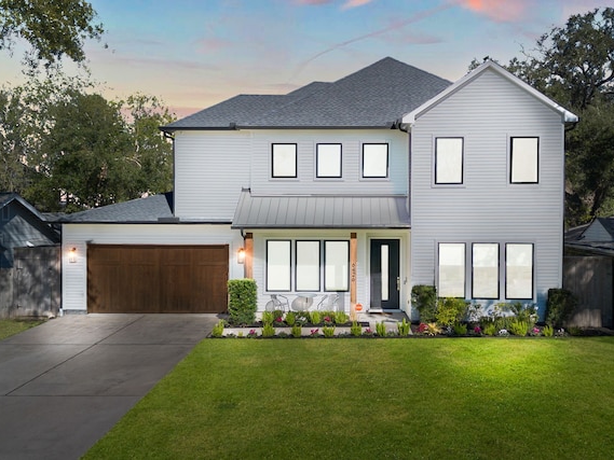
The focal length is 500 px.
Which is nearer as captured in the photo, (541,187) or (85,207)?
(541,187)

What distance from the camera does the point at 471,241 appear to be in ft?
51.0

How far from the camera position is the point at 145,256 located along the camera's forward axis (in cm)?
1758

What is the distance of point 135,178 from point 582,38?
112 ft

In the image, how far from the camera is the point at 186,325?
51.5 feet

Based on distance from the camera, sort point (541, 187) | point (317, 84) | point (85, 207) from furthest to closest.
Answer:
point (85, 207) → point (317, 84) → point (541, 187)

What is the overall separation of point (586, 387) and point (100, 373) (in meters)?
9.99

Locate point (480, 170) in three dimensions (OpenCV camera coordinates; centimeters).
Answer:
(540, -185, 1550)

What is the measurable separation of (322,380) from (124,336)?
22.8 ft

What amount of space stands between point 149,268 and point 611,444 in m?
14.4

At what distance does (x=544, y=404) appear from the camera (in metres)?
8.76

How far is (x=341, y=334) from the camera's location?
14211mm

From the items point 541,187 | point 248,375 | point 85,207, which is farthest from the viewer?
point 85,207

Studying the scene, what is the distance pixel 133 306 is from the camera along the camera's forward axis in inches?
692

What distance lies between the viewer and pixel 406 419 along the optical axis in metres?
8.10

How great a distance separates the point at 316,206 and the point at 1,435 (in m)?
11.2

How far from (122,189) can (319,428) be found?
34.8 metres

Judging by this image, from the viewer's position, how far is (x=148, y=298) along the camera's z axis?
17558mm

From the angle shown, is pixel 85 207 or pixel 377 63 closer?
pixel 377 63

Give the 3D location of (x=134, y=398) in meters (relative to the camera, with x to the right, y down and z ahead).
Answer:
(-3.19, 3.12, 9.35)

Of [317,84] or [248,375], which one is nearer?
[248,375]

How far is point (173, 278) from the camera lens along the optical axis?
17.5 meters

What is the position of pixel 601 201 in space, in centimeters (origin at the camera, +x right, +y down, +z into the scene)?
(2104, -201, 3546)
